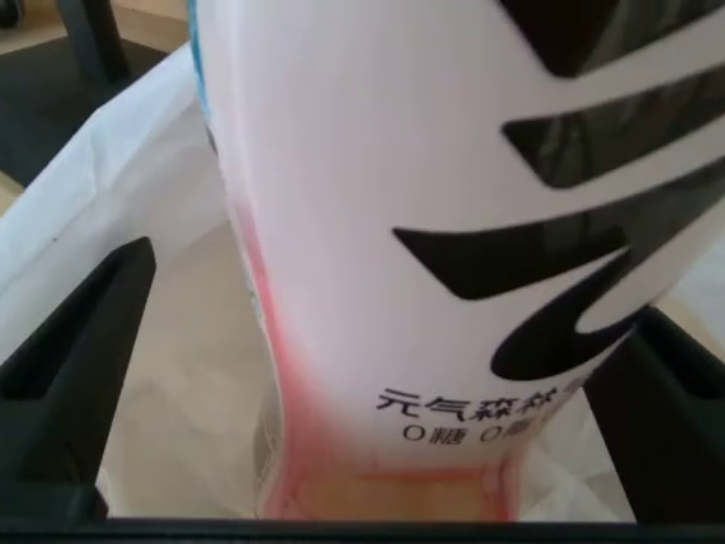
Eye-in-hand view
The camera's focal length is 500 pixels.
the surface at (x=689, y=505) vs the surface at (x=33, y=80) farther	surface at (x=33, y=80)
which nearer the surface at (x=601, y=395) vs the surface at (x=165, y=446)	surface at (x=601, y=395)
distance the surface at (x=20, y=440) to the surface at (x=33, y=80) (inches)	17
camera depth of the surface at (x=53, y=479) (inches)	3
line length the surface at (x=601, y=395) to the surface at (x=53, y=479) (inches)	4
